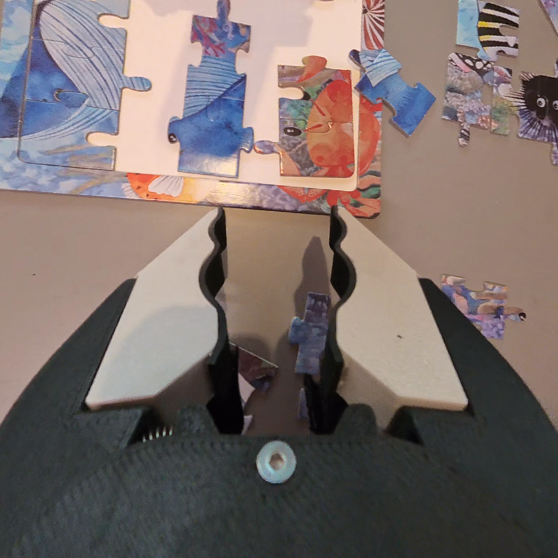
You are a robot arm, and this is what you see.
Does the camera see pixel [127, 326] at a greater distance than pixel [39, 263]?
no
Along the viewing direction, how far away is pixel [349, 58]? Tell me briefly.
In this image, the depth of pixel [349, 58] is roughly 18 centimetres.
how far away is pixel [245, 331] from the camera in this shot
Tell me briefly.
From the viewpoint of this photo, pixel [245, 331] is 18 centimetres away.
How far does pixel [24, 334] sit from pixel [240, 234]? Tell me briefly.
Pixel [24, 334] lies at a distance from pixel [240, 234] of about 12 centimetres.
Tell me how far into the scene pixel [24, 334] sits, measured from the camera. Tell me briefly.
The camera is separated from pixel [24, 334] by 17 centimetres.
